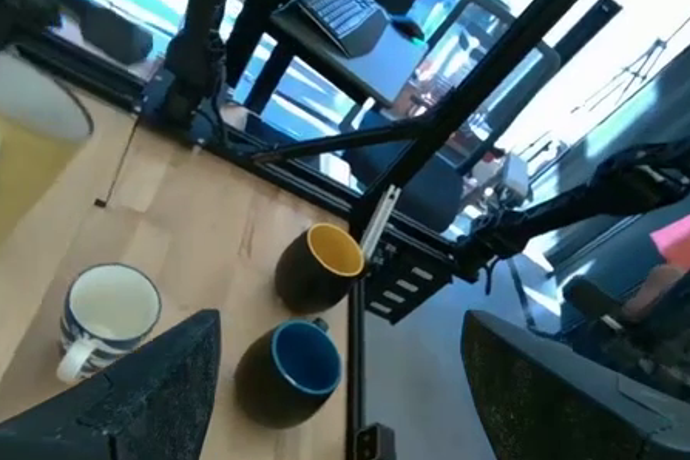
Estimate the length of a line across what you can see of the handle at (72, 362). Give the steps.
Physical size: about 4.1 cm
Opposite edges: (63, 380), (87, 338)
Size in pixels = sqrt((87 - 63)^2 + (380 - 338)^2) = 48 px
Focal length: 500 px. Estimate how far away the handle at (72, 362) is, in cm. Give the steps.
Depth = focal length * physical size / size in pixels = 500 * 4.1 / 48 = 42.7 cm
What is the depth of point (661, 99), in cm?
292.2
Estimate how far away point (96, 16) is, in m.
0.30
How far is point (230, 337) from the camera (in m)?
0.64
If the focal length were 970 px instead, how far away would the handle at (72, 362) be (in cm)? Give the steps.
Depth = focal length * physical size / size in pixels = 970 * 4.1 / 48 = 82.9 cm
